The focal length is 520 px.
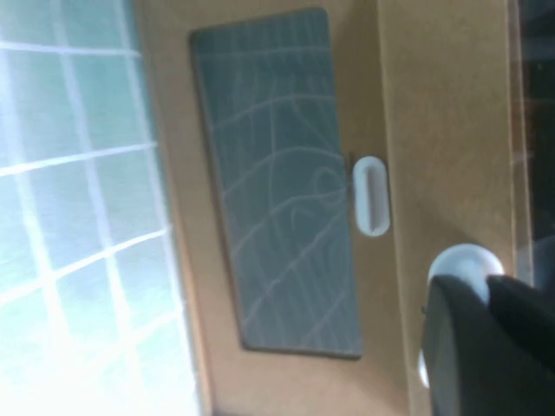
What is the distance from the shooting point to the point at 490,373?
70 mm

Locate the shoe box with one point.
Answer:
[434, 104]

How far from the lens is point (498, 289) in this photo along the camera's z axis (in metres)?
0.105

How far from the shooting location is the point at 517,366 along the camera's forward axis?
7.2cm

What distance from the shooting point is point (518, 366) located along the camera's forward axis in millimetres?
72

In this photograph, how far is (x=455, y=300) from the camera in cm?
9.9
